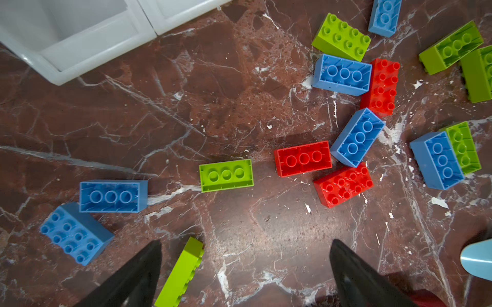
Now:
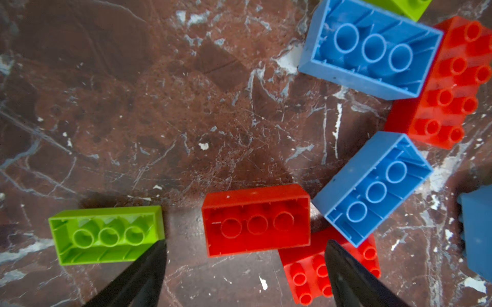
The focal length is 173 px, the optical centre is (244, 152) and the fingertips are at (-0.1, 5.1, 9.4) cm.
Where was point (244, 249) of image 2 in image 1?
[299, 171]
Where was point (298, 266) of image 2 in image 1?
[328, 182]
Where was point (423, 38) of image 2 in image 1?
[365, 68]
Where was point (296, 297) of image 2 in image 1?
[329, 202]
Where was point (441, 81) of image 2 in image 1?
[378, 84]
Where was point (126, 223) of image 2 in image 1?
[235, 167]
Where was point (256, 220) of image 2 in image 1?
[303, 156]
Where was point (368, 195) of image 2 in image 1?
[356, 139]
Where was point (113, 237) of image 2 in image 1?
[228, 175]
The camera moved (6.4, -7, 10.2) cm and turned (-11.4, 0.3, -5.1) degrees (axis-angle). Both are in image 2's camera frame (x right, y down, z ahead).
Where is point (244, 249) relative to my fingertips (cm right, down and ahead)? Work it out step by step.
Same point in image 1: (299, 171)
Lens distortion: small
Without the rotation = (299, 171) rotated by (11.4, -0.3, 5.1) degrees = (297, 141)
Shift in y = 141 - 249 = -108 px
Pixels from centre = 141 - 152 = -11 px
Depth = (focal length × move down - pixels from centre × move ahead) / shift = (173 × (-7) - (-11) × 10.2) / (-108) = (-1211 - (-112.2)) / (-108) = -1098.8 / (-108) = 10.2 cm
Right of the camera ≈ 0.0 cm
Down from the camera ≈ 5.3 cm
Offset = (right, down, depth) - fingertips = (0.0, 5.3, 10.2) - (-0.1, 5.1, 9.4) = (0.1, 0.2, 0.8) cm
Would closing now pinch that exact spot? maybe
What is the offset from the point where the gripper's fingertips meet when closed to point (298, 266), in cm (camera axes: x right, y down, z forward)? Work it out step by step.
Same point in image 1: (328, 182)
Lens distortion: small
Without the rotation = (328, 182) rotated by (11.4, -0.3, 5.1) degrees = (324, 154)
Shift in y = 154 - 266 = -112 px
Pixels from centre = 154 - 152 = 2 px
Depth = (focal length × move down - pixels from centre × move ahead) / shift = (173 × (-7) - 2 × 10.2) / (-112) = (-1211 - 20.4) / (-112) = -1231.4 / (-112) = 11.0 cm
Right of the camera ≈ 3.4 cm
Down from the camera ≈ 6.8 cm
Offset = (right, down, depth) - fingertips = (3.4, 6.8, 11.0) - (-0.1, 5.1, 9.4) = (3.5, 1.7, 1.6) cm
Would closing now pinch that exact spot? no
